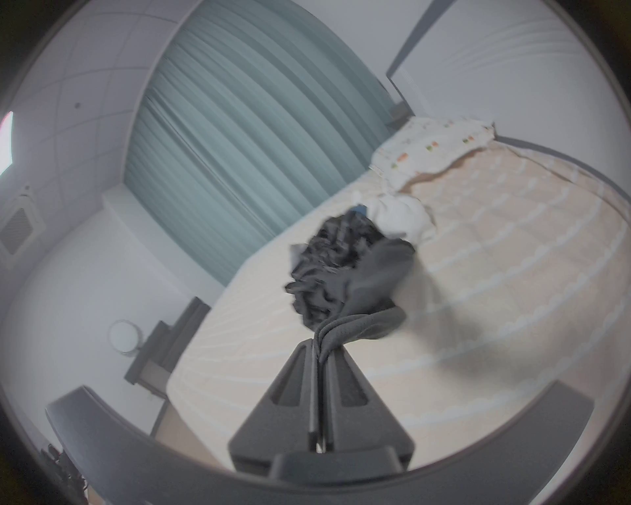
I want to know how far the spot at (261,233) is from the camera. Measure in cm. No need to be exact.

196

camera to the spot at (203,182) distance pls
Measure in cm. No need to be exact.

166

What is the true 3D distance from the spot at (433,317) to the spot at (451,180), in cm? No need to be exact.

41

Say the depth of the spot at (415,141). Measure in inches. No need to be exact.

21

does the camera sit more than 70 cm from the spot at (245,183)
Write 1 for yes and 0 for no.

1

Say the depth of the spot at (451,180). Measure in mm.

390

